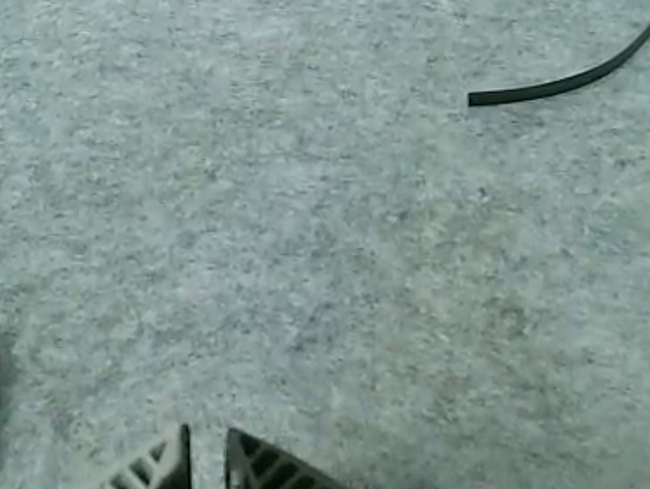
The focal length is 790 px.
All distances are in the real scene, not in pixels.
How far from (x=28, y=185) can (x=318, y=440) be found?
13.0 cm

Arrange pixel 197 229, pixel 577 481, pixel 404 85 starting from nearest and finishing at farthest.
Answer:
pixel 577 481
pixel 197 229
pixel 404 85

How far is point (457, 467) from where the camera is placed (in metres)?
0.19

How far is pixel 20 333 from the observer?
21.5 cm

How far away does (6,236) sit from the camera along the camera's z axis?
0.24m

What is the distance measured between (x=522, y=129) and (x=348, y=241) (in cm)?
7.5

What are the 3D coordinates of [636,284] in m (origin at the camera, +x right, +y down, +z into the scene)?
(0.085, 0.011, 0.223)

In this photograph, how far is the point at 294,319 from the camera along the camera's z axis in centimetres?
21.9

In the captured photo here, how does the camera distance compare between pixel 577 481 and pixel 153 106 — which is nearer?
pixel 577 481

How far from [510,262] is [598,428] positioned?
5.5cm

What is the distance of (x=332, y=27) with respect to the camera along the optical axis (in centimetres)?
30.8

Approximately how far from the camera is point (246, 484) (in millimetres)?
109

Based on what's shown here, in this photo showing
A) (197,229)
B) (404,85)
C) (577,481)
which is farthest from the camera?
(404,85)

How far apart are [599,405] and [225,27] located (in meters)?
0.20

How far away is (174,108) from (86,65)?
0.141ft

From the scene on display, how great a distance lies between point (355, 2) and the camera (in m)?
0.32

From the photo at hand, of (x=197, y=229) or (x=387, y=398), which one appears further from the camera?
(x=197, y=229)

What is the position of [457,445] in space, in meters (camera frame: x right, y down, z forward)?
(0.033, 0.050, 0.195)

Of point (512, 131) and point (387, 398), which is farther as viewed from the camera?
point (512, 131)

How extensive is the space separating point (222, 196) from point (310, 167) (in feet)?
0.10

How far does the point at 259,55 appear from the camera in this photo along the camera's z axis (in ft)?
0.97

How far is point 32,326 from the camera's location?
0.711ft

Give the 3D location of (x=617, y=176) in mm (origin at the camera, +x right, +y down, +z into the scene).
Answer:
(89, -20, 251)
